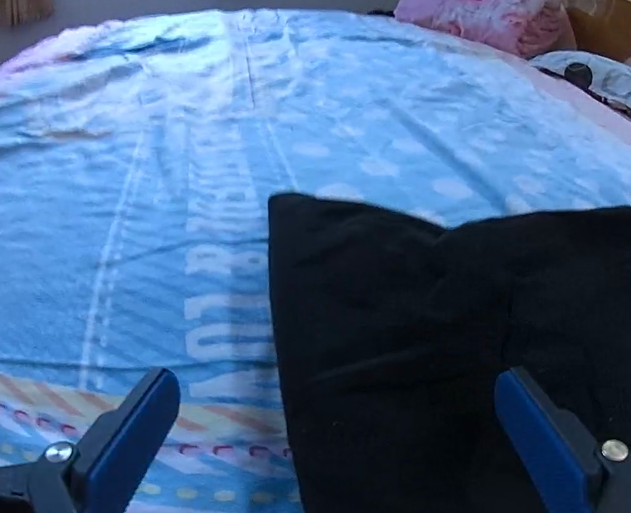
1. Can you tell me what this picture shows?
Two blue-padded gripper fingers are in front of a bed with a blue patterned cover, with a piece of black fabric lying on it and a pink bundle at the far end.
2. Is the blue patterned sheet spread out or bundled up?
It is spread out across the bed.
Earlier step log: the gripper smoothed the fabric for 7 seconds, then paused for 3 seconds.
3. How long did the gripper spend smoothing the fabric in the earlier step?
7 seconds
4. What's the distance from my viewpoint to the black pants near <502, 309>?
0.139 metres
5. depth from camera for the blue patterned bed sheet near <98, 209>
0.229 metres
